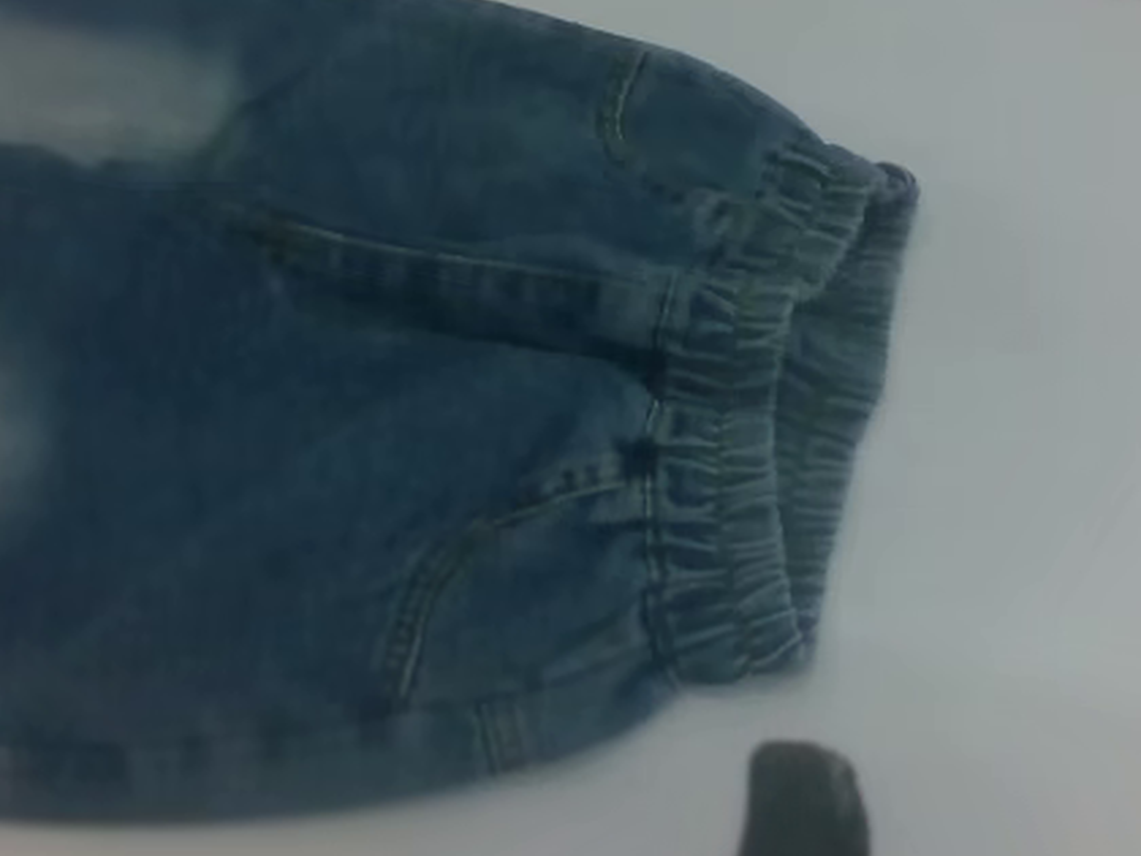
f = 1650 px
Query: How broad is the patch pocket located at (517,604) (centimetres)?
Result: roughly 8.0cm
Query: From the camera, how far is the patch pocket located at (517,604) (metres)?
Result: I'd say 0.498m.
